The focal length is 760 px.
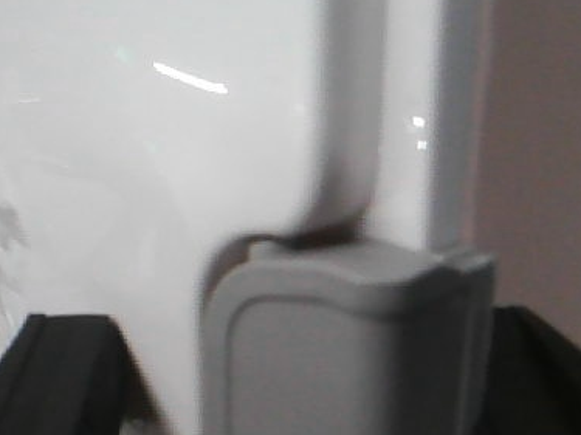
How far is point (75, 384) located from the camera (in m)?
0.088

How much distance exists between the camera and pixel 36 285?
0.429 feet

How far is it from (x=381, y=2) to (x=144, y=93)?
0.032 meters

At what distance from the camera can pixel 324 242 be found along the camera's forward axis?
8.4 centimetres

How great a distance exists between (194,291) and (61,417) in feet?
0.068

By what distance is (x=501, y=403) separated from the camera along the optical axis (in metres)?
0.087

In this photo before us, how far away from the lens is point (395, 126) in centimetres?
8.1

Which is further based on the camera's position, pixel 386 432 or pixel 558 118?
pixel 558 118

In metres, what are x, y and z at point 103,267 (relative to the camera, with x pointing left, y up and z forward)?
(0.026, -0.007, 0.109)

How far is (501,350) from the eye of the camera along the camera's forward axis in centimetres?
9.4

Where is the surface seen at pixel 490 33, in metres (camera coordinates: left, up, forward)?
(-0.021, 0.020, 0.082)

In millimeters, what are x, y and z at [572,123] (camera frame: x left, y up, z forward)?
(-41, 14, 113)

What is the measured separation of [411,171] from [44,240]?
0.225 feet

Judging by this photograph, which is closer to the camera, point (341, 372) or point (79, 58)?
point (341, 372)

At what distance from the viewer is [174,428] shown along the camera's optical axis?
106 millimetres

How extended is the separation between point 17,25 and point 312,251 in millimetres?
59

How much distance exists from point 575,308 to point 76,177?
0.088m

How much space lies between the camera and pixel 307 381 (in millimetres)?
79

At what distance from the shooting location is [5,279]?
0.143 metres
